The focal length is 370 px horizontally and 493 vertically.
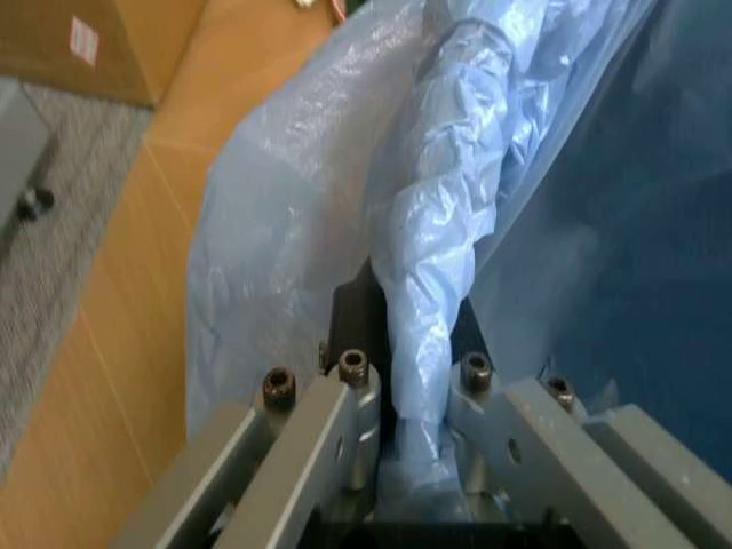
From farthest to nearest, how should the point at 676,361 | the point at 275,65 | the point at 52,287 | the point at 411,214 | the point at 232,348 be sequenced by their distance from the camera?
the point at 275,65
the point at 52,287
the point at 676,361
the point at 232,348
the point at 411,214

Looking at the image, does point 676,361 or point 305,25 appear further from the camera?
point 305,25

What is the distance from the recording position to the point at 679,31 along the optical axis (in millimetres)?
154

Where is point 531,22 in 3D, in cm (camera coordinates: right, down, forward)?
(5.3, -6.0, 11.7)

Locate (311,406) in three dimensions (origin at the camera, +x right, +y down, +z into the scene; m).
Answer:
(-0.011, 0.021, 0.081)

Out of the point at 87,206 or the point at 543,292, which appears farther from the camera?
the point at 87,206

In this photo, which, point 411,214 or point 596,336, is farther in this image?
point 596,336

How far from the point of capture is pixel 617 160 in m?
0.201

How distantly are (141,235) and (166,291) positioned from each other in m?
0.076

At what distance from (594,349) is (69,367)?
52.6cm

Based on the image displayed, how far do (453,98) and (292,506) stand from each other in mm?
91

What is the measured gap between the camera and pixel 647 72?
16.8 centimetres

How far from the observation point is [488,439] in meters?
0.089

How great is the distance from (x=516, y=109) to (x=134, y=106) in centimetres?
63.2

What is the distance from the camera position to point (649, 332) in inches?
8.87

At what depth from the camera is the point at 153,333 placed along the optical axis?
1.477 feet

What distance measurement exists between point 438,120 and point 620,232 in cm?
17.3

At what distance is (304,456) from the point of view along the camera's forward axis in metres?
0.070

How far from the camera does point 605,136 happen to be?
0.194m

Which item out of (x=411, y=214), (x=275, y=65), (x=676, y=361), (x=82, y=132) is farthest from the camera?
(x=275, y=65)

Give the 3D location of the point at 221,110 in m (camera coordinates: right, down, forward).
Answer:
(-0.226, -0.198, 0.590)

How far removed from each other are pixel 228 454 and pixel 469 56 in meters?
0.105

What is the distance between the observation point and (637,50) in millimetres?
163
